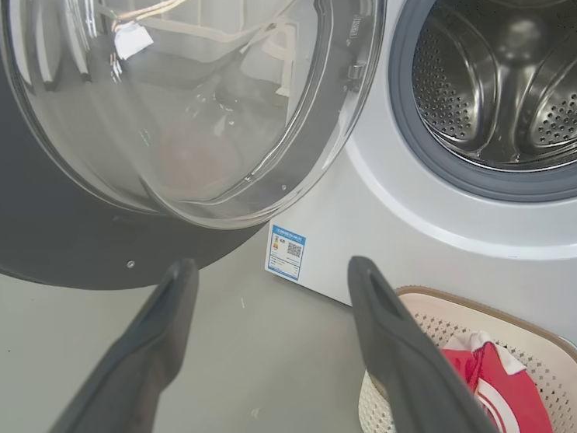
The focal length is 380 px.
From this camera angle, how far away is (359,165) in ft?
1.872

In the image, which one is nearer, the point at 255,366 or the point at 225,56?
the point at 225,56

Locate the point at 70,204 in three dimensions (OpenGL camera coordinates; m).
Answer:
(-0.158, 0.008, -0.266)

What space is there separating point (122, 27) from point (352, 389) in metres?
0.576

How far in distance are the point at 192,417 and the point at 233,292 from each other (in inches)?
9.52

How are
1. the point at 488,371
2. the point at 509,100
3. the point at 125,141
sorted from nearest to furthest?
the point at 125,141, the point at 488,371, the point at 509,100

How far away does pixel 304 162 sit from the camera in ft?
1.292

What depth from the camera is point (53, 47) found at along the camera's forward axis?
0.668ft

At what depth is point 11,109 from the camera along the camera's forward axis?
0.208 meters

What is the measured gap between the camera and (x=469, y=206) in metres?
0.549

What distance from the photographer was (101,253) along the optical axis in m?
0.310

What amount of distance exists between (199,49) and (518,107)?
68.0cm

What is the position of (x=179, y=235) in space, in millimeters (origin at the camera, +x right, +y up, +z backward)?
(-109, -20, -375)

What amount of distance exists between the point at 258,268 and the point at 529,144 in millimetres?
584

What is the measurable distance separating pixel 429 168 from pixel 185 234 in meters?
0.357

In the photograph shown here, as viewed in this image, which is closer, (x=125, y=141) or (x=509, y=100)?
(x=125, y=141)

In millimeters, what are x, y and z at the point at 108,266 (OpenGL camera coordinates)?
(-156, -43, -322)

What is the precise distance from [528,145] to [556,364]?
0.407 metres

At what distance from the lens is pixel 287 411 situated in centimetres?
56.1

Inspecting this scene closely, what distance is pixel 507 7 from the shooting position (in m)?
0.632

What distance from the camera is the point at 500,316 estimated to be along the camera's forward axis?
0.582m

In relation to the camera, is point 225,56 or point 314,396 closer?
point 225,56

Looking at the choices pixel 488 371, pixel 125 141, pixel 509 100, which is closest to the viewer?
pixel 125 141
